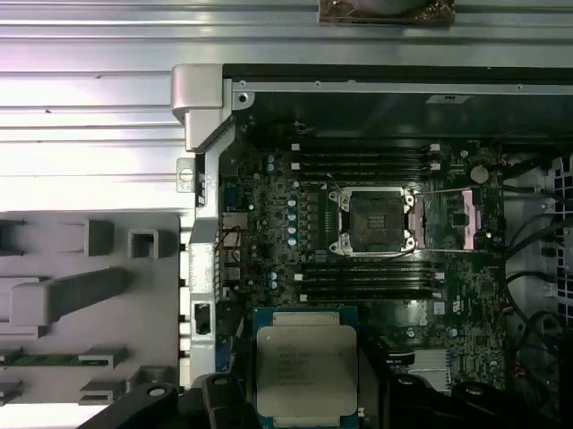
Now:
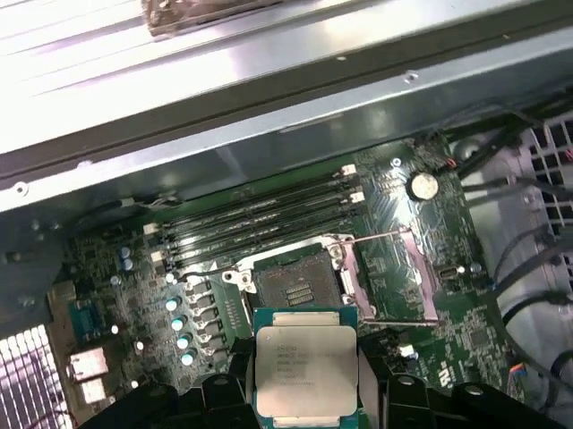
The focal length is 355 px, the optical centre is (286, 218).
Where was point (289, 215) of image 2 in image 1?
[384, 167]
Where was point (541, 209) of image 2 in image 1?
[551, 215]
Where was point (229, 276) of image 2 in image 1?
[333, 196]
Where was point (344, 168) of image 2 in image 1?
[431, 145]
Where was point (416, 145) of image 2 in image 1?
[481, 146]
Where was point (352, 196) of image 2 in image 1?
[432, 165]
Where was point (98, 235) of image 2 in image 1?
[253, 143]
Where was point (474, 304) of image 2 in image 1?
[489, 263]
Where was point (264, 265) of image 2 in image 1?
[359, 195]
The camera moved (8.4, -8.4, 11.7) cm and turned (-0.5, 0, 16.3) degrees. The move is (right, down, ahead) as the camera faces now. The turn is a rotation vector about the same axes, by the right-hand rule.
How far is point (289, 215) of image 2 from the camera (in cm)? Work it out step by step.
Same point in image 1: (384, 167)
Lens distortion: small
Corrected for the turn = (384, 167) rotated by (0.5, 0, -16.3) degrees = (365, 138)
Shift in y = 138 - 215 = -77 px
Pixels from centre = 138 - 218 = -80 px
Depth = (focal length · move down - pixels from centre · move ahead) / shift = (355 · (-8.4) - (-80) · 11.7) / (-77) = (-2982 - (-936)) / (-77) = -2046 / (-77) = 26.6 cm
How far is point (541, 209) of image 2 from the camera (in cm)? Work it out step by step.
Same point in image 1: (551, 215)
Lens distortion: small
Corrected for the turn = (551, 215) rotated by (0.5, 0, -16.3) degrees = (539, 138)
Shift in y = 138 - 209 = -71 px
Pixels from centre = 138 - 218 = -80 px
Depth = (focal length · move down - pixels from centre · move ahead) / shift = (355 · (-8.4) - (-80) · 11.7) / (-71) = (-2982 - (-936)) / (-71) = -2046 / (-71) = 28.8 cm
